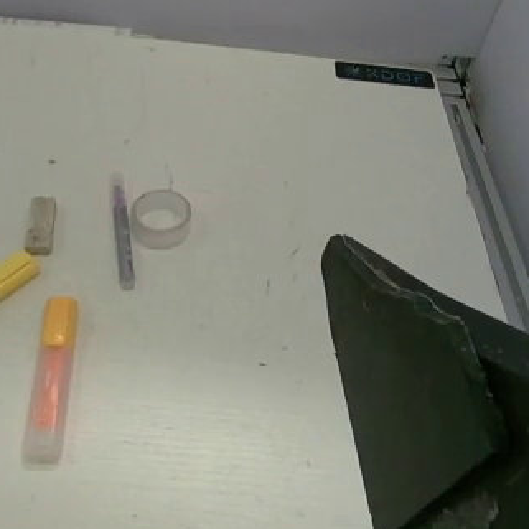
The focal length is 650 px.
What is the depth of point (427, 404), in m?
0.09
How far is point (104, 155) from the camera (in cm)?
60.6
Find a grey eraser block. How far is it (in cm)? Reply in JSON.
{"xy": [42, 208], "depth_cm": 54.4}
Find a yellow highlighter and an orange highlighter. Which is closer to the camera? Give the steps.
Yellow highlighter: at (17, 271), depth ≈ 49.1 cm
Orange highlighter: at (42, 444), depth ≈ 40.8 cm
Compare the depths: 40.8 < 49.1
Closer: orange highlighter
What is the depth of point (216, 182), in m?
0.59
